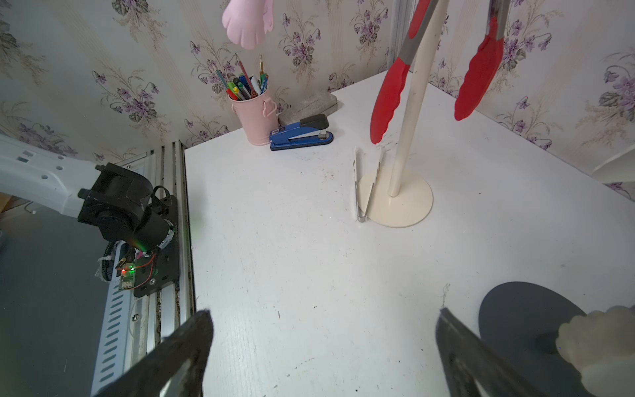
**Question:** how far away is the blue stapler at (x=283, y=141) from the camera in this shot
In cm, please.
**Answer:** ~53.9 centimeters.

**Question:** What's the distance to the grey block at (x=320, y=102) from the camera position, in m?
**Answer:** ~0.599 meters.

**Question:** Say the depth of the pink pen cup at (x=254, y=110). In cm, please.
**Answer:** ~50.4 centimeters.

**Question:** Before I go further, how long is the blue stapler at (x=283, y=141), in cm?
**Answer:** ~13.4 centimeters.

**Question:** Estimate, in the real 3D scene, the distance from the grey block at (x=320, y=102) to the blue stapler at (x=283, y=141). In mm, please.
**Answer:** ~156 millimeters.

